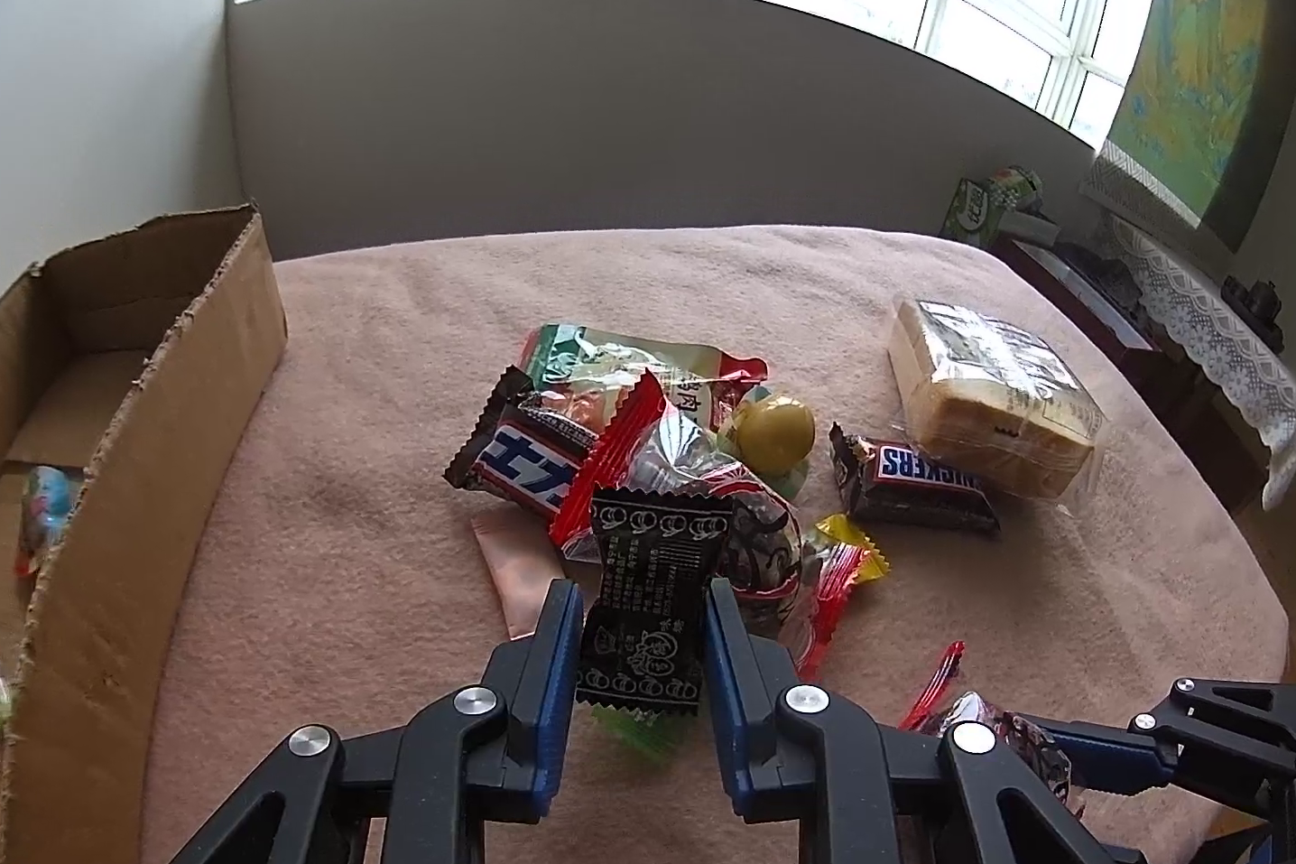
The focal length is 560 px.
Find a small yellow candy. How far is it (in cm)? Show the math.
Position in the image: (773, 428)
Endpoints: (765, 398), (786, 472)
Size in pixels = sqrt((786 - 765)**2 + (472 - 398)**2) = 77 px
Actual size ~ 2.7 cm
Depth = focal length * actual size / size in pixels = 560 * 2.7 / 77 = 19.6 cm
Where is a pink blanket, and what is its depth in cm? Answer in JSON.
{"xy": [342, 599], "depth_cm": 14.1}
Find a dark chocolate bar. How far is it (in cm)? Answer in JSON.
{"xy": [884, 481], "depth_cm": 17.9}
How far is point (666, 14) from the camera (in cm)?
52.1
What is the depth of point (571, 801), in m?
0.115
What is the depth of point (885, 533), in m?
0.185
